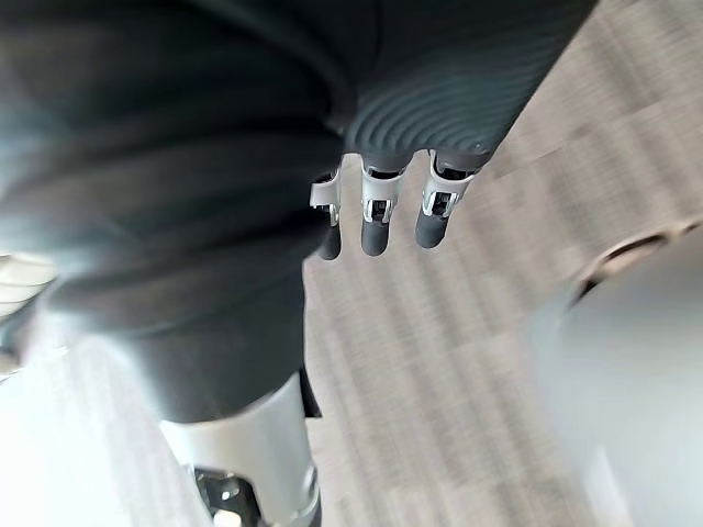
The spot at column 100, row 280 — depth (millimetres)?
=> I'd estimate 52mm.
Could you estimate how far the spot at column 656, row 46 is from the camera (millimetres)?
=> Depth: 444mm.
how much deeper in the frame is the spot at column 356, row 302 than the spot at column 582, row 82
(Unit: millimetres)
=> The spot at column 356, row 302 sits 192mm further back.
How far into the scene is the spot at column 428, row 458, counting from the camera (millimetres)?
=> Estimated at 602mm.
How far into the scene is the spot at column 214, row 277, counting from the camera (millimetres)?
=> Maybe 58mm.
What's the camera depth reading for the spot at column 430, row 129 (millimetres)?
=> 89mm or so.
